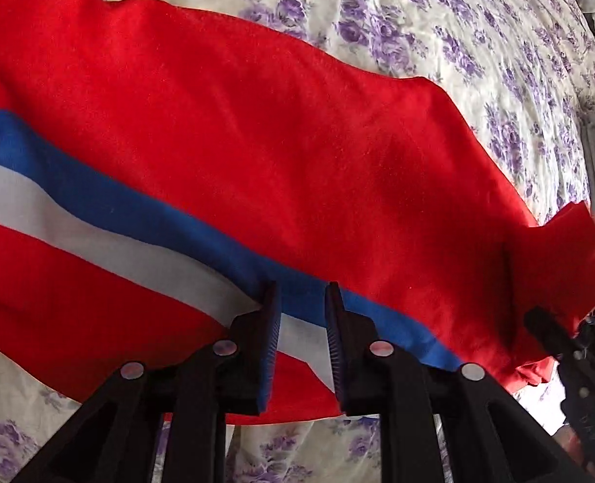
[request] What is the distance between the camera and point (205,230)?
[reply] 0.094 metres.
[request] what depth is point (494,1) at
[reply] 0.273 metres.
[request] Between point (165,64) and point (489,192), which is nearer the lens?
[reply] Point (165,64).
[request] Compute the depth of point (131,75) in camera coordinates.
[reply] 0.072 metres.
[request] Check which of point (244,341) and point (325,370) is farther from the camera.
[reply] Point (325,370).
